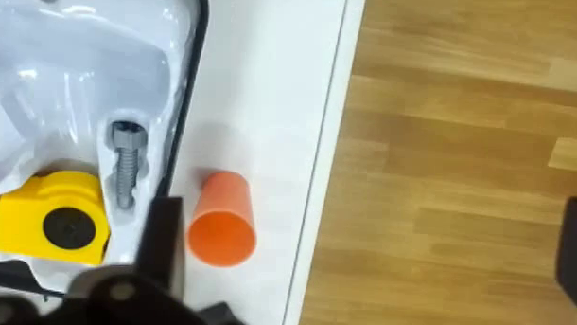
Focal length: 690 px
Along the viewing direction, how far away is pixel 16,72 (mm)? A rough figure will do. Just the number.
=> 375
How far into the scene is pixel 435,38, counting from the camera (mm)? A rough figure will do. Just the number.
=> 515
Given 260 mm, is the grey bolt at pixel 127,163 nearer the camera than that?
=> No
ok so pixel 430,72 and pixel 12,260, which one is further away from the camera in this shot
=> pixel 430,72
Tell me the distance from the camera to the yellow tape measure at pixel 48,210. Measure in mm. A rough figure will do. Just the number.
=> 374
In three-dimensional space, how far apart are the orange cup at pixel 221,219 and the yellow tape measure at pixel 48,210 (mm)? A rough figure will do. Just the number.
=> 99
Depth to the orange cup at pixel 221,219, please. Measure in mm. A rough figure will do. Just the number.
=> 410
